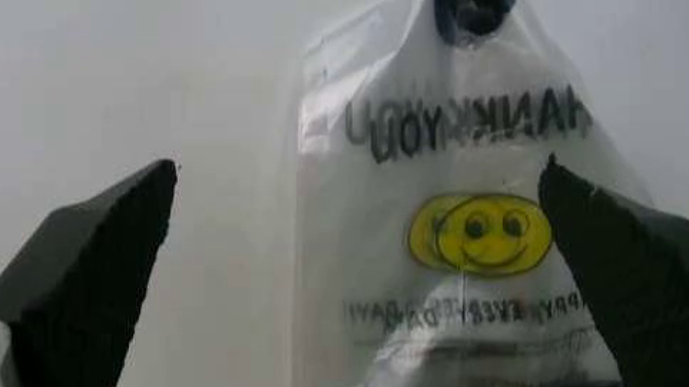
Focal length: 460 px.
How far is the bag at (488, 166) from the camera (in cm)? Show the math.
Physical size ≈ 30.9 cm
Edges: (298, 163), (627, 169)
Size in pixels = √((627 - 298)² + (169 - 163)²) = 329 px
Depth = focal length · physical size / size in pixels = 460 · 30.9 / 329 = 43.2 cm
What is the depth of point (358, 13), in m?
0.439
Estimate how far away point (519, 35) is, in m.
0.418
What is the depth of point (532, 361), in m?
0.435
